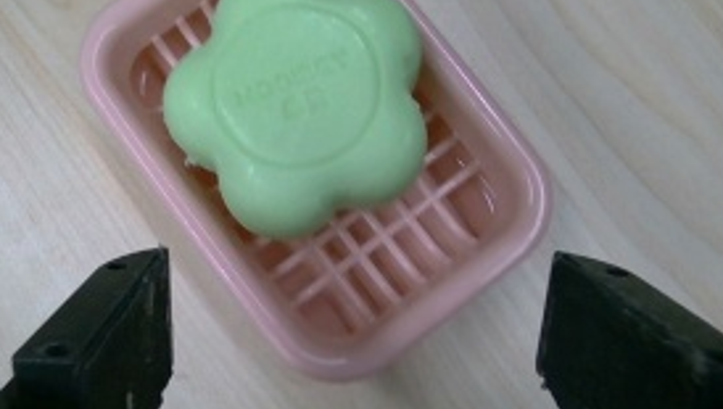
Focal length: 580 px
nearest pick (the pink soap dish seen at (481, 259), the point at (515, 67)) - the pink soap dish seen at (481, 259)
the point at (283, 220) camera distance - 132 millimetres
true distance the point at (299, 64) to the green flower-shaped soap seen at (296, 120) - 13 millimetres
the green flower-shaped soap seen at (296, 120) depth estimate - 130 millimetres
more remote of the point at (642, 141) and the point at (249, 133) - the point at (642, 141)
